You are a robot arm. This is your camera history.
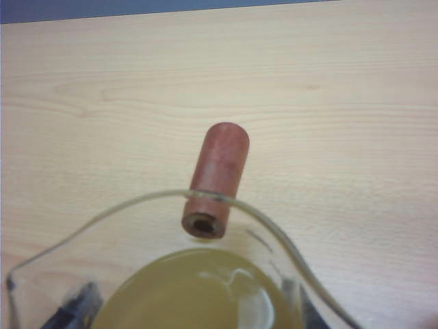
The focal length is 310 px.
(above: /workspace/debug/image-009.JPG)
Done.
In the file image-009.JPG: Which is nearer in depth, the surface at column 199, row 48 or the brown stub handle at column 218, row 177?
The brown stub handle at column 218, row 177
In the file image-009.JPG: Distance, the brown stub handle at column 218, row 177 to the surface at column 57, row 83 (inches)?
9.6 inches
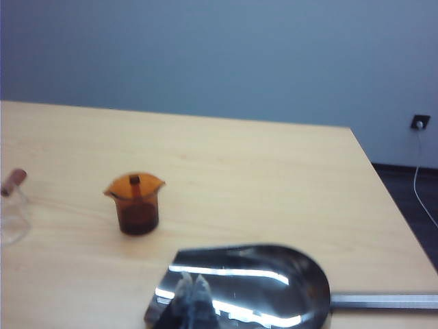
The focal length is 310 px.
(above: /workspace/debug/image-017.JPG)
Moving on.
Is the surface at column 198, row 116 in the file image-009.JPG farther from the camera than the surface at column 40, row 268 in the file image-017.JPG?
No
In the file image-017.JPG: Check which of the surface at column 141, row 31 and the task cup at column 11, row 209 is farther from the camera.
The surface at column 141, row 31
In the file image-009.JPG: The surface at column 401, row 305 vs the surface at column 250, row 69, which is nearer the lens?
The surface at column 401, row 305
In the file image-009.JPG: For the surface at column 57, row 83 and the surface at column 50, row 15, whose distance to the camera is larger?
The surface at column 50, row 15
